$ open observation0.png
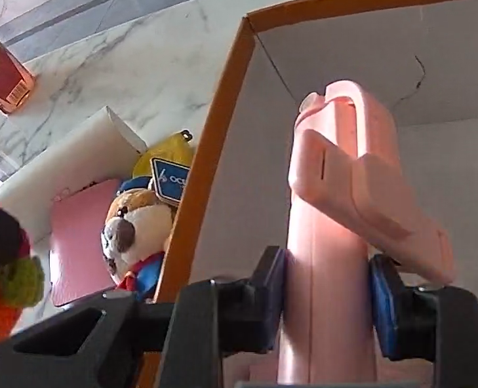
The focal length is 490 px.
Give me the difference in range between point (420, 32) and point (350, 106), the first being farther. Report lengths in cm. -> 10.7
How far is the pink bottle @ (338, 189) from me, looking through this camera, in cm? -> 11.2
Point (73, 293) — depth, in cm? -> 35.4
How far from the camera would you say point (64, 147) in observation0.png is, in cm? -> 39.0
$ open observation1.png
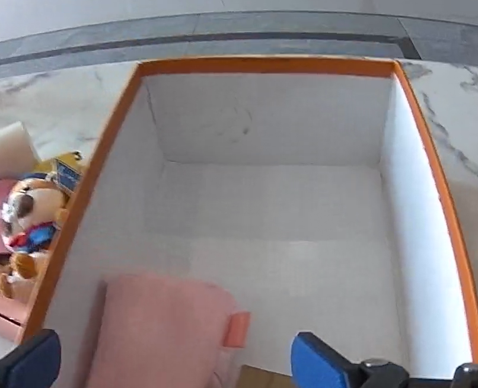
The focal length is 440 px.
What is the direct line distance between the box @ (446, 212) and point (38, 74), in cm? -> 60.3
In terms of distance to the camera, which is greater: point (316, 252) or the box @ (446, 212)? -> point (316, 252)
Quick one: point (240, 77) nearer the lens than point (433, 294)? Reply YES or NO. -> NO
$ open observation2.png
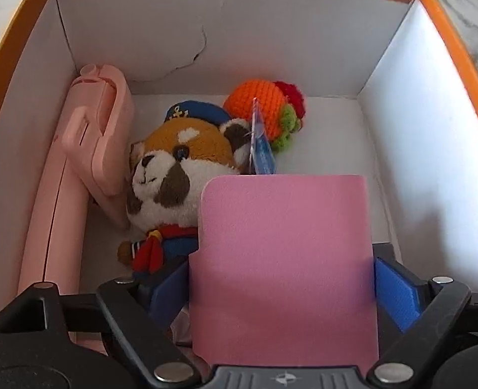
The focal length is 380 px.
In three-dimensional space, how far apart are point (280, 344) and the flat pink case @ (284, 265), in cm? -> 2.6
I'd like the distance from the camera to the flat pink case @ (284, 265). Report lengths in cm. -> 12.3
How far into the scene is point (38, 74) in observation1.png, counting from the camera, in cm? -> 61.5
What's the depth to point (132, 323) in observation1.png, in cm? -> 26.4
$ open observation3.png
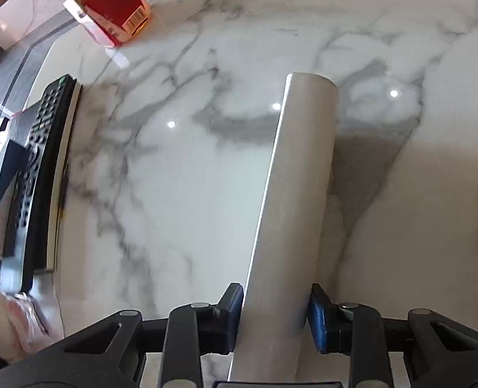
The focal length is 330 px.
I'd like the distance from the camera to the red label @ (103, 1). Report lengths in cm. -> 26.3
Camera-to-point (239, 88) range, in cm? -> 23.4
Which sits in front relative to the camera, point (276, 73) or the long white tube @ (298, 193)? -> long white tube @ (298, 193)
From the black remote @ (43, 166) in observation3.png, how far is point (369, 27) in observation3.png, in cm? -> 29.3
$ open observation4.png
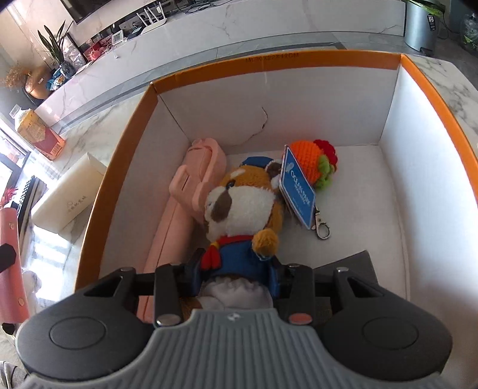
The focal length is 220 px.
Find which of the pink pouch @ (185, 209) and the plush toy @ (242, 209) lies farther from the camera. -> pink pouch
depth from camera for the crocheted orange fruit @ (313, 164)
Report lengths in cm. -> 17.7
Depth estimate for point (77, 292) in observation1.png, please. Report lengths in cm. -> 25.1
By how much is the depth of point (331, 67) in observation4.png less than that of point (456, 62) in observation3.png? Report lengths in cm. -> 4.4
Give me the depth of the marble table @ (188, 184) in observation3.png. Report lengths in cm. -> 21.9
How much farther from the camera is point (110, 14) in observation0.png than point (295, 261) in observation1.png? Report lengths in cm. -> 129.4
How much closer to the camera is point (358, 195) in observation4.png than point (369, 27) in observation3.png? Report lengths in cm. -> 3.0
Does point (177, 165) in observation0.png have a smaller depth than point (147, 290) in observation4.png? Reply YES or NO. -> NO
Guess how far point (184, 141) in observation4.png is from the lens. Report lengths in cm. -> 21.8
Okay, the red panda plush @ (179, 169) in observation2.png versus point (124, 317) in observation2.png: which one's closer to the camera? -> point (124, 317) in observation2.png
